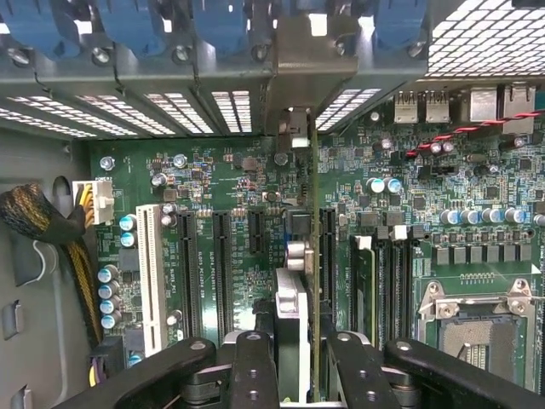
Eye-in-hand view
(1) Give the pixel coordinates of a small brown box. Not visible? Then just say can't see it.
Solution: can't see it
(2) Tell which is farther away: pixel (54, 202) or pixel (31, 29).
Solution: pixel (54, 202)
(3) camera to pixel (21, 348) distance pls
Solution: 6 inches
